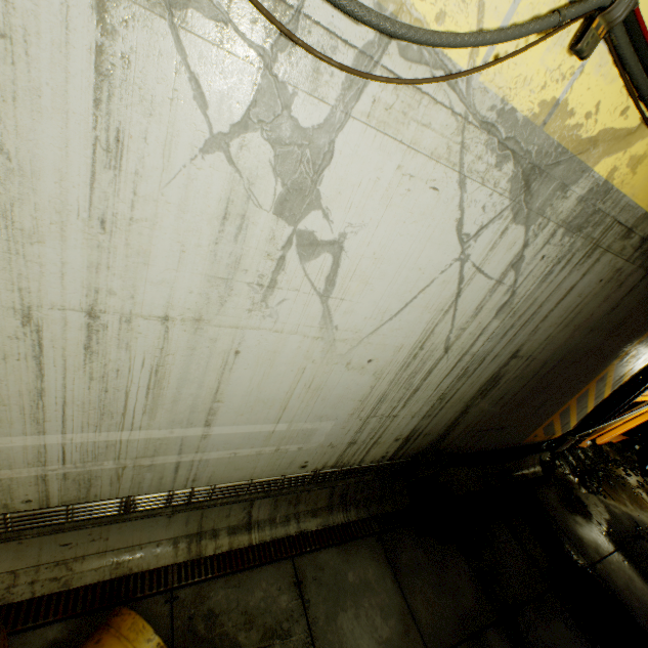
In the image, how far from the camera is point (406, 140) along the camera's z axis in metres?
2.10

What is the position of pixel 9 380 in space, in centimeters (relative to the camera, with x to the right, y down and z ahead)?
(-209, 37, 217)

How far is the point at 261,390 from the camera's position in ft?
10.2

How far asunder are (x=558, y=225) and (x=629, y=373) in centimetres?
577

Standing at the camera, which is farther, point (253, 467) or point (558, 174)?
point (253, 467)

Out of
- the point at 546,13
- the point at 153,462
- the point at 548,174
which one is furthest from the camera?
the point at 153,462

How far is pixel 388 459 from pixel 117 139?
513 cm

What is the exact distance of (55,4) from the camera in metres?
1.28

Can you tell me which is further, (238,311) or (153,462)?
(153,462)

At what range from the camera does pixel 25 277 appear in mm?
1824

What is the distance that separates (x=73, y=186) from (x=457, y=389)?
451 cm

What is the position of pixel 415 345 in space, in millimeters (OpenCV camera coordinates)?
(979, 232, 3530)

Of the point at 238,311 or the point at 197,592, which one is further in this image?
the point at 197,592

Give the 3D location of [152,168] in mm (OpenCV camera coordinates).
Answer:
(-903, -816, 1716)

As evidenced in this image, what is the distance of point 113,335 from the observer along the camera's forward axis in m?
2.23

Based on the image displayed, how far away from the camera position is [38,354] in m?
2.13

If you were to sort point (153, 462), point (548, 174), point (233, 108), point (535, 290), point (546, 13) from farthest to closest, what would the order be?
1. point (535, 290)
2. point (153, 462)
3. point (548, 174)
4. point (546, 13)
5. point (233, 108)

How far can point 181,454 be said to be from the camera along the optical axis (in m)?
3.29

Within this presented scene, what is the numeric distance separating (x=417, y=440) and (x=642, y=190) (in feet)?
13.2

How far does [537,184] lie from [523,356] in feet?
8.81

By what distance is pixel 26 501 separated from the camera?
293 centimetres

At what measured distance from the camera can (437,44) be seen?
5.59 ft

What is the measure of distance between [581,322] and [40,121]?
5.85 m
